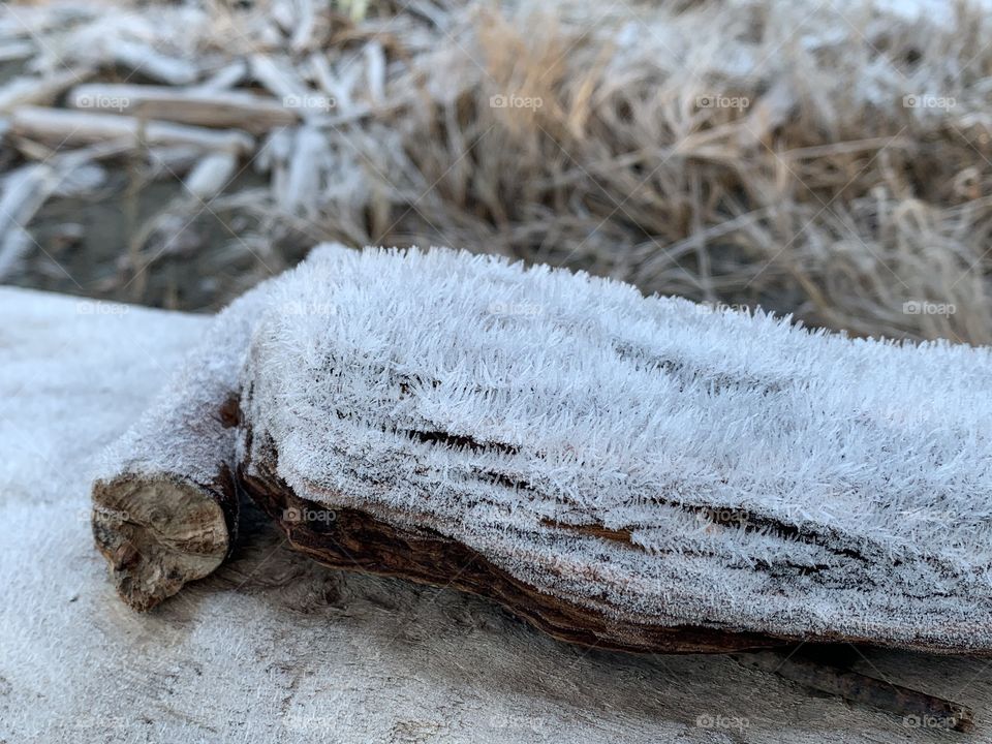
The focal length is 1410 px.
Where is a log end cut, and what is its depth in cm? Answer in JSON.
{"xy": [161, 532], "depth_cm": 42.2}
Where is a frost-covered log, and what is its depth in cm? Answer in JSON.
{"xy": [177, 471], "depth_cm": 41.5}
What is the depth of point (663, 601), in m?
0.380
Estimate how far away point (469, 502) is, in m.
0.384
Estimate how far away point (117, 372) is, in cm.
56.5
